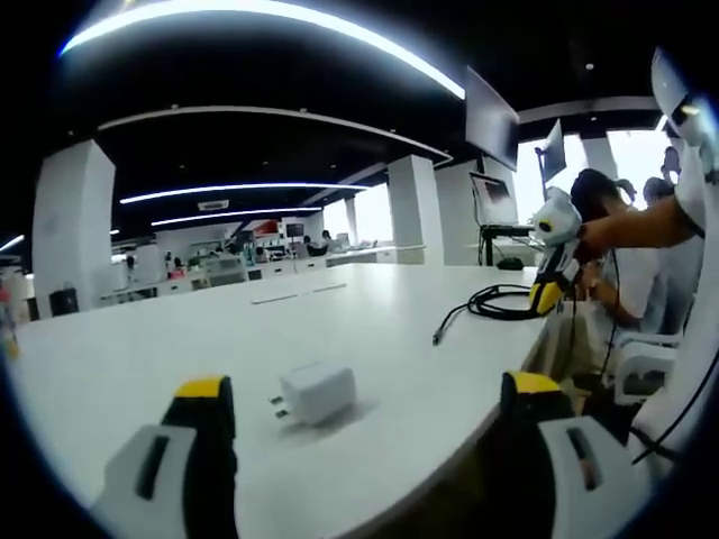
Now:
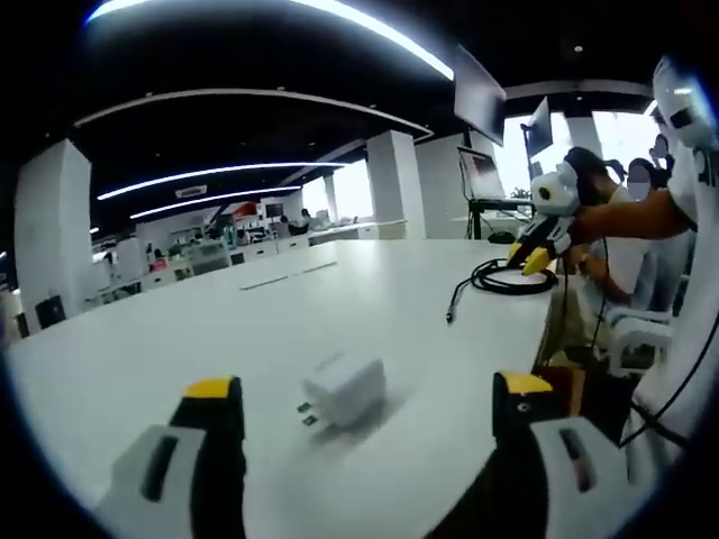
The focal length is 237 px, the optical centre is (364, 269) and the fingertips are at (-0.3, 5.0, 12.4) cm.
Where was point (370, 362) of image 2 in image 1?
[341, 369]
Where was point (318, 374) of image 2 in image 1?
[293, 374]
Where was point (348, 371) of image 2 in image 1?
[320, 374]
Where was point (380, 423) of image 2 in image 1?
[347, 424]
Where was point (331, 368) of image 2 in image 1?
[306, 371]
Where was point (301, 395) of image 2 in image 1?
[279, 391]
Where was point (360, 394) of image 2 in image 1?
[329, 396]
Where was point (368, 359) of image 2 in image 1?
[340, 367]
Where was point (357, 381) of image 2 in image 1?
[327, 384]
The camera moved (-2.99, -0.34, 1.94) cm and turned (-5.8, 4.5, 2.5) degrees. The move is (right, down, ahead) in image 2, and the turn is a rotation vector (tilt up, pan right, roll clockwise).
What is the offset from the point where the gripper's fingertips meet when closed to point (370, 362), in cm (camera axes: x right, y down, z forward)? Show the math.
Same point in image 1: (341, 369)
Lens distortion: small
Corrected for the turn = (341, 369) rotated by (5.8, -4.5, -2.5) degrees = (327, 344)
Disparity in x = 327 - 370 = -43 px
Pixels from centre = 327 - 364 = -37 px
Depth = (focal length * move right - pixels from centre * move ahead) / disparity = (237 * (-2.99) - (-37) * 1.94) / (-43) = (-708.63 - (-71.78)) / (-43) = -636.85 / (-43) = 14.8 cm
Right of the camera ≈ 0.4 cm
Down from the camera ≈ 6.1 cm
Offset = (right, down, depth) - fingertips = (0.4, 6.1, 14.8) - (-0.3, 5.0, 12.4) = (0.7, 1.1, 2.4) cm
Would closing now pinch that exact spot? no
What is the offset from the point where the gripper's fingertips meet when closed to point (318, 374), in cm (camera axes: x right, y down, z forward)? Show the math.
Same point in image 1: (293, 374)
Lens distortion: too large to triangulate
Depth ≈ 13.3 cm
Right of the camera ≈ -2.8 cm
Down from the camera ≈ 6.4 cm
Offset = (right, down, depth) - fingertips = (-2.8, 6.4, 13.3) - (-0.3, 5.0, 12.4) = (-2.5, 1.4, 0.9) cm
Would closing now pinch that exact spot? maybe
